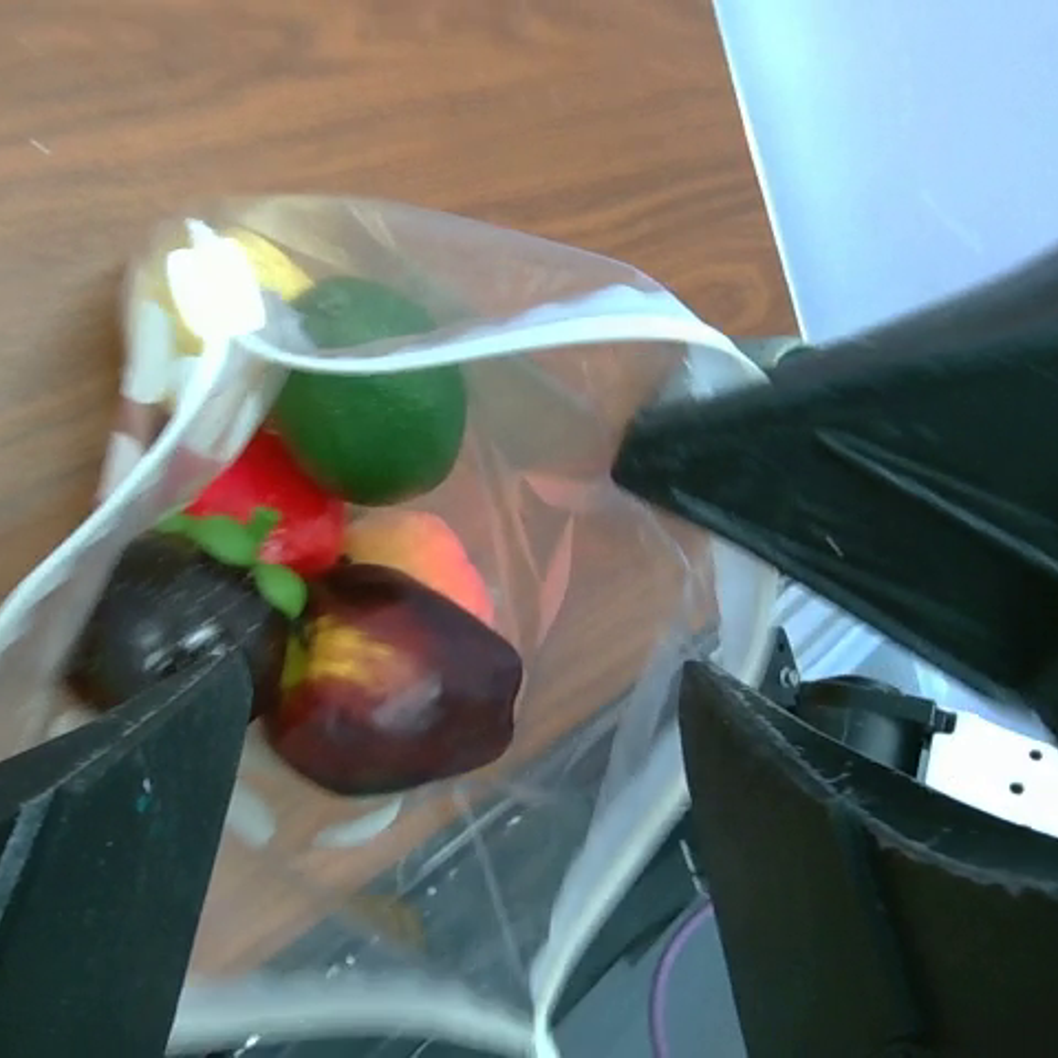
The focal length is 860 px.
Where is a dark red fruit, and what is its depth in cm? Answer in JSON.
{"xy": [397, 704], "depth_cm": 25.1}
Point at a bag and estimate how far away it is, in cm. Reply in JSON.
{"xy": [433, 909], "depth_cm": 41.1}
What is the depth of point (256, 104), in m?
0.375
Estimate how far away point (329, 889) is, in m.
0.380
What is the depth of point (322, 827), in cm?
38.1
